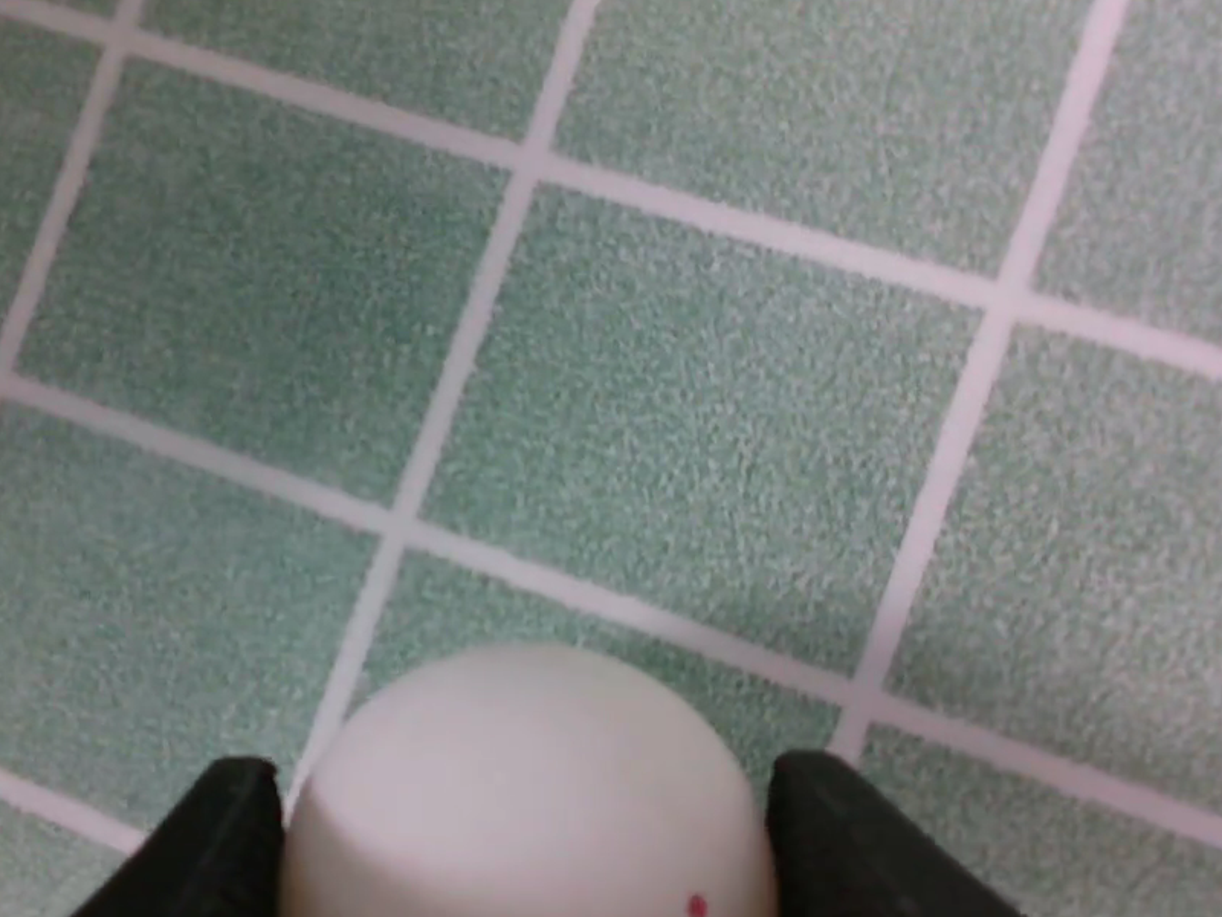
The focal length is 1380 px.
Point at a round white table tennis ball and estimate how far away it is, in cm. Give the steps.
Pixel: (530, 850)
Endpoints: (286, 837), (766, 837)
Apparent size = 766 - 286 = 480 px
Physical size ≈ 3.5 cm
Distance = focal length * physical size / apparent size = 1380 * 3.5 / 480 = 10.1 cm
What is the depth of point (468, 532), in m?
0.137
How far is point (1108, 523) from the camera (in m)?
0.125
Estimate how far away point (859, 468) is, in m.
0.130
